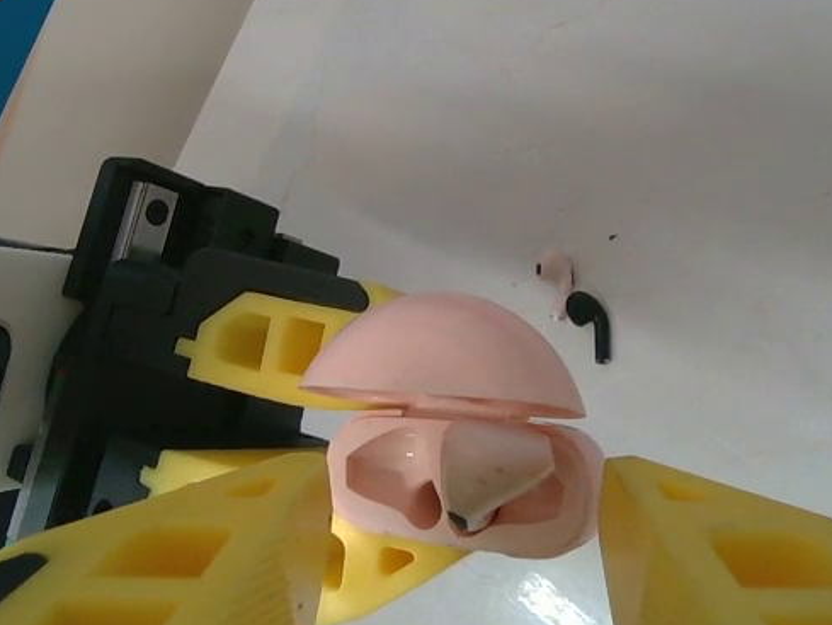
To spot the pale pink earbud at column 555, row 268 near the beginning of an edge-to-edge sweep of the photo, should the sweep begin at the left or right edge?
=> right
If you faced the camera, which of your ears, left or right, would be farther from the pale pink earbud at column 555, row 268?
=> right
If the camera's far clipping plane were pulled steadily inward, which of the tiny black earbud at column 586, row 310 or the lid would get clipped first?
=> the tiny black earbud
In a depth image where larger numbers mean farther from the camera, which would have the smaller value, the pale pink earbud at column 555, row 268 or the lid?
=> the lid
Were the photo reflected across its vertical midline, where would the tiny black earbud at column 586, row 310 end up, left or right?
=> left
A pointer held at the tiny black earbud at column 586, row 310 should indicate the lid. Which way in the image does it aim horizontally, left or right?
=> left
